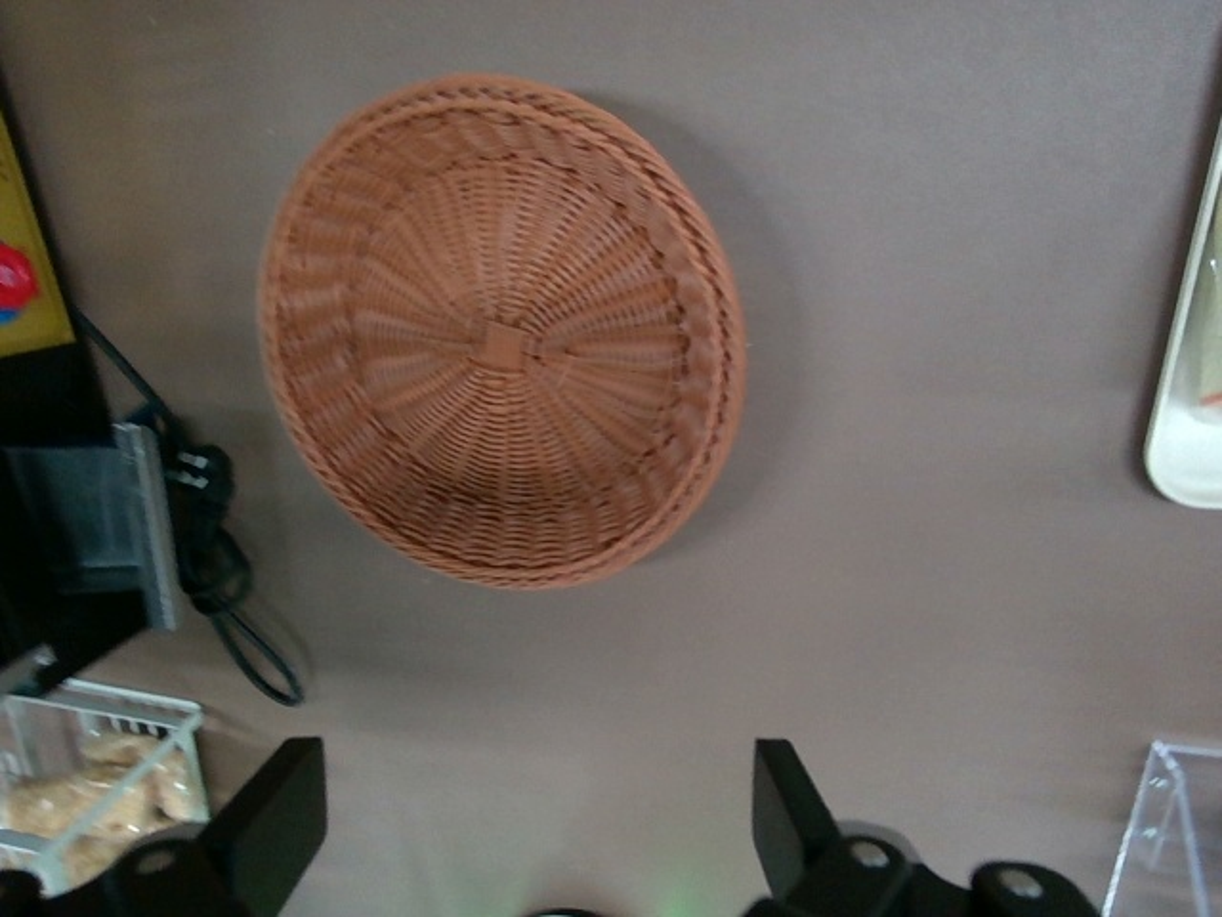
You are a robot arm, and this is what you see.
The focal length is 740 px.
What's the actual width across the basket at (x=506, y=352) in cm? Just the number.

28.3

What's the depth of the basket at (x=506, y=352) in this frame in cm? Just the number.

45.5

